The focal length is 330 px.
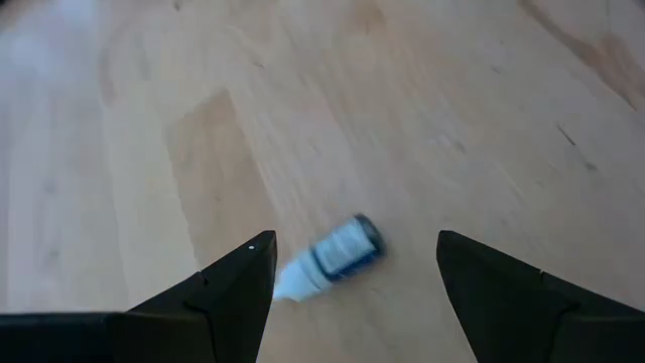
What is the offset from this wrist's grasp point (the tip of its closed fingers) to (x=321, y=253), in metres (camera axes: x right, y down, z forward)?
(-0.011, 0.007, 0.013)

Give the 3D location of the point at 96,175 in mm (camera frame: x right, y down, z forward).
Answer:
(-148, -6, 209)

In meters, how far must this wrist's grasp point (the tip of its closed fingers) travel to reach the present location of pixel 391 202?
0.033

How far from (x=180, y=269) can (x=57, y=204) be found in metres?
0.121

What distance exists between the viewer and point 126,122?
0.213 meters

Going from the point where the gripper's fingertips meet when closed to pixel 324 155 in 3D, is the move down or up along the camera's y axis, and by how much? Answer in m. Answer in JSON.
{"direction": "up", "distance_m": 0.033}

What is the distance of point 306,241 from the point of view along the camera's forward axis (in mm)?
144

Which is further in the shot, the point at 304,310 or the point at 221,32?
the point at 221,32

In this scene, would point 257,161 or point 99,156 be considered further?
point 99,156

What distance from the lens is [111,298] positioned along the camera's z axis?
17.6 cm

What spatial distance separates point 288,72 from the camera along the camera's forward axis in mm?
175

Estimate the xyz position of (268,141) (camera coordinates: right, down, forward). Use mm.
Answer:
(-29, -22, 167)

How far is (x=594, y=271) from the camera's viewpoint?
0.105 meters

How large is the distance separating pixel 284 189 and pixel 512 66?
111 millimetres

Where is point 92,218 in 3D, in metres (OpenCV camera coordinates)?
(-0.144, 0.020, 0.200)

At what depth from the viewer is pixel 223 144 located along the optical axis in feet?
0.582

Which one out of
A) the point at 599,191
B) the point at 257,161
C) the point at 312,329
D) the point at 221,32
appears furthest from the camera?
the point at 221,32

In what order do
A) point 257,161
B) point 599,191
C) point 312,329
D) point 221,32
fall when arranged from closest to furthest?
point 599,191, point 312,329, point 257,161, point 221,32

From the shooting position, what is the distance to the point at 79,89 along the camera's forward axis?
24.5cm

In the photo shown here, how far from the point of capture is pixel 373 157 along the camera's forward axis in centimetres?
14.4

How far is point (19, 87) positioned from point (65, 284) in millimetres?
201

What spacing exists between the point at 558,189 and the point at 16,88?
0.397 metres

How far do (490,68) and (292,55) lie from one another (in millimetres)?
98

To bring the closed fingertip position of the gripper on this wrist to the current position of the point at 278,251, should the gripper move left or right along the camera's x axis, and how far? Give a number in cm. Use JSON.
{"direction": "left", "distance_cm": 3.1}

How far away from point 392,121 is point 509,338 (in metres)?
0.097

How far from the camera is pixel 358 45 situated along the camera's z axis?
0.163 metres

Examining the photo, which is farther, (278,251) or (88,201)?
(88,201)
